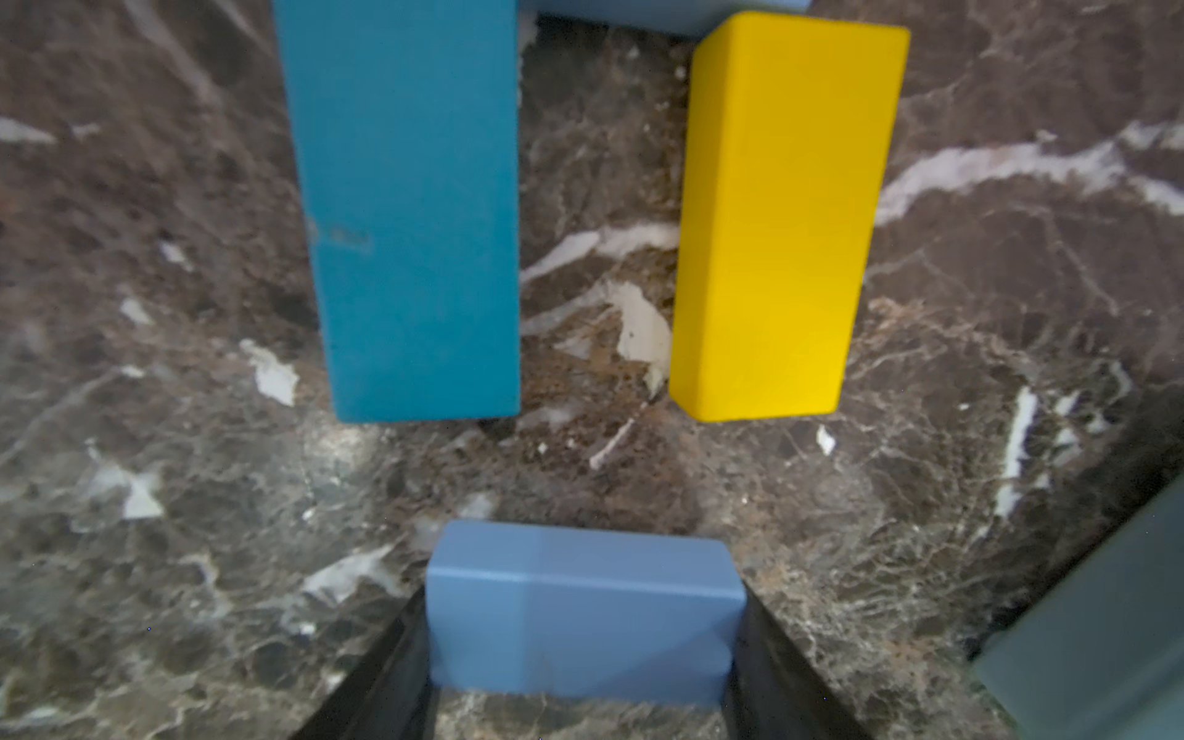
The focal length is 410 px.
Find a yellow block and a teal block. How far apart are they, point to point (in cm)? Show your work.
Yellow block: pixel (781, 217), depth ≈ 7.0 cm
Teal block: pixel (411, 211), depth ≈ 6.0 cm
Difference across the image ≈ 5.8 cm
Depth difference = 7.0 − 6.0 = 1.0 cm
Straight-line distance = √(difference across the image² + depth difference²) = √(5.8² + 1.0²) = 5.9 cm
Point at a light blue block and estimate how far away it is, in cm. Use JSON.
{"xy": [578, 602], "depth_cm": 7.9}
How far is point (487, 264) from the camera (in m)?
0.063
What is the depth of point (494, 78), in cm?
5.7
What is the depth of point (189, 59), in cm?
6.2
